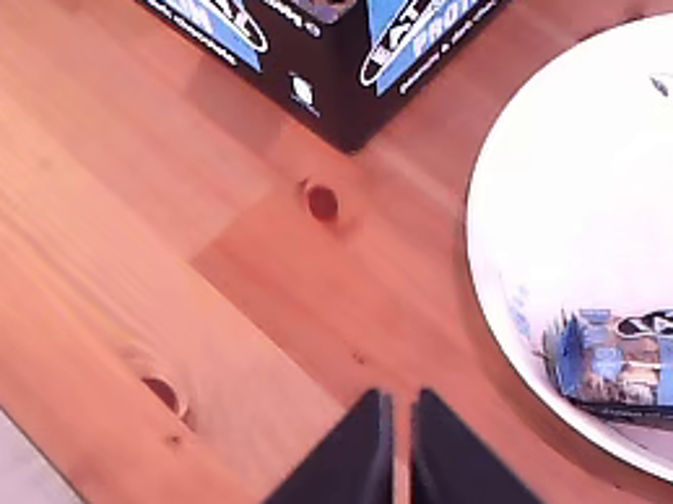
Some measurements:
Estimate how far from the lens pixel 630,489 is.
Around 41 centimetres.
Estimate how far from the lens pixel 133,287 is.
Around 47 centimetres.
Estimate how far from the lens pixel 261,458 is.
Around 43 centimetres.
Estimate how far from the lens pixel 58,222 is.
Around 48 centimetres.
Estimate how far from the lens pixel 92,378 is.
Around 45 centimetres.
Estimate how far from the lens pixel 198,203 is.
Around 48 centimetres.
